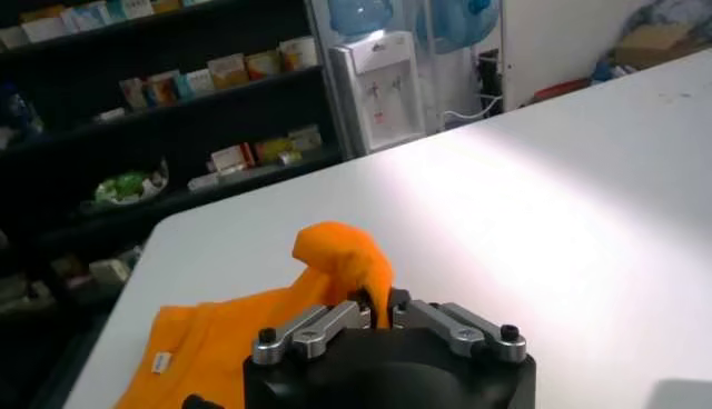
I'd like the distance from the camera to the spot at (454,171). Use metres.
It's roughly 0.52 m from the lens.

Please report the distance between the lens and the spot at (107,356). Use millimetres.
It's 357 mm away.

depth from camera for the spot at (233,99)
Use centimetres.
171 cm, roughly.

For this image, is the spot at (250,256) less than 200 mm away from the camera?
no

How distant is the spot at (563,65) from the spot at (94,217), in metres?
~2.56 m

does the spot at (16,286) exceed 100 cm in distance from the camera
yes

